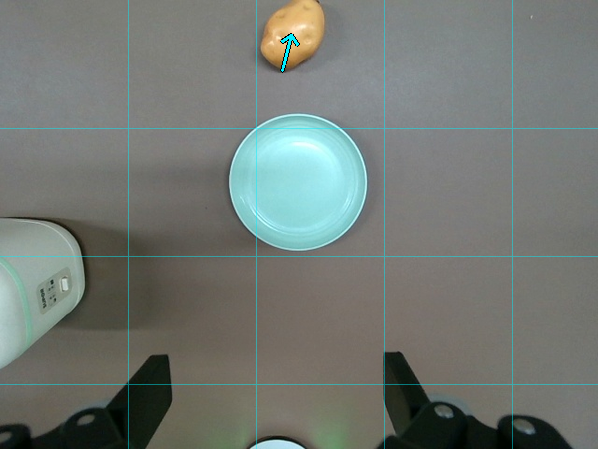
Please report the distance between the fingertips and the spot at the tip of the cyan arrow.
16.2 inches.
